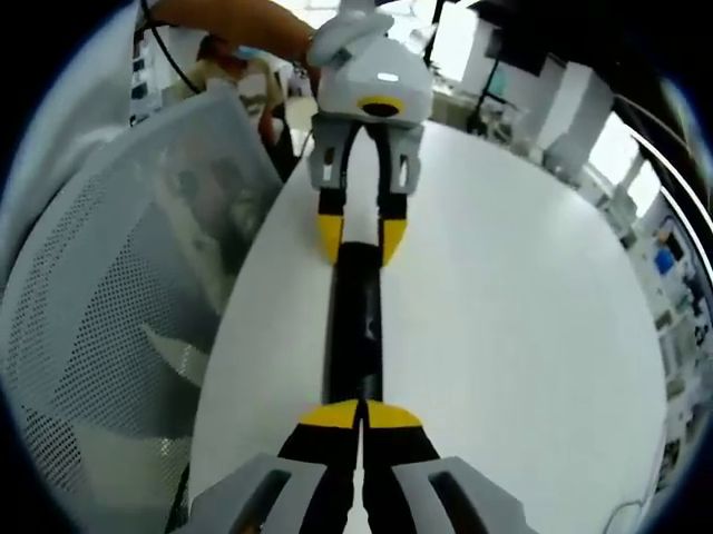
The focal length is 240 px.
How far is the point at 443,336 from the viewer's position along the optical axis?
0.642 ft

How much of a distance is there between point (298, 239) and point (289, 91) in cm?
411.0

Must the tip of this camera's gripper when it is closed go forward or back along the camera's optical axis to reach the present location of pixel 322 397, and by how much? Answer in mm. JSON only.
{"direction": "forward", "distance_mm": 30}

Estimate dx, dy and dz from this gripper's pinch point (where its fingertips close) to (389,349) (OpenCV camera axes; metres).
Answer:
(0.013, -0.004, 0.056)

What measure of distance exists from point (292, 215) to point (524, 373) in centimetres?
30.1

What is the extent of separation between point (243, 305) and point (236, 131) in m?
0.197

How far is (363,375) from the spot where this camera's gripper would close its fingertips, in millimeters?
34

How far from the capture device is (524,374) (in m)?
0.183

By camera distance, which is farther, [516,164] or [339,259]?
[516,164]

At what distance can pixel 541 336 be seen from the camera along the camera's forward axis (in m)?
0.209

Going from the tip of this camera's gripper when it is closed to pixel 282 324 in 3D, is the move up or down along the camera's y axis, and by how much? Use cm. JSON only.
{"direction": "up", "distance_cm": 2.5}

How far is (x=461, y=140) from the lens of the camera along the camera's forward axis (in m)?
0.500

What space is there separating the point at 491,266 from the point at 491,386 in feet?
0.473

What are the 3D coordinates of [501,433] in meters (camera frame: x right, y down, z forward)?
(0.126, 0.130, 0.150)

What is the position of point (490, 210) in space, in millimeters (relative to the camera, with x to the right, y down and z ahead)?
(209, -121, 320)

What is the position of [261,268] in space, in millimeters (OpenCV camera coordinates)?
(-92, -17, 207)

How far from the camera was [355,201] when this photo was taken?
0.276m

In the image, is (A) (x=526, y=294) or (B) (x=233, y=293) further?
(A) (x=526, y=294)

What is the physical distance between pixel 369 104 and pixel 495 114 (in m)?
2.252

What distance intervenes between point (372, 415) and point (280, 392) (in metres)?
0.096

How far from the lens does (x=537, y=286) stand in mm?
249

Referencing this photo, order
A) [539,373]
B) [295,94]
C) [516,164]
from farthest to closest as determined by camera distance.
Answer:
[295,94]
[516,164]
[539,373]

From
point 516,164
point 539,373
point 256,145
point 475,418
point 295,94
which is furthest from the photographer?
point 295,94

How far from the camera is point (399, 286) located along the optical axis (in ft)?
0.713

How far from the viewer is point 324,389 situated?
0.161 m

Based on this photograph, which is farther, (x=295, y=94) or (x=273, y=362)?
(x=295, y=94)

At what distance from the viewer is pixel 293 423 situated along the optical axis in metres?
0.144
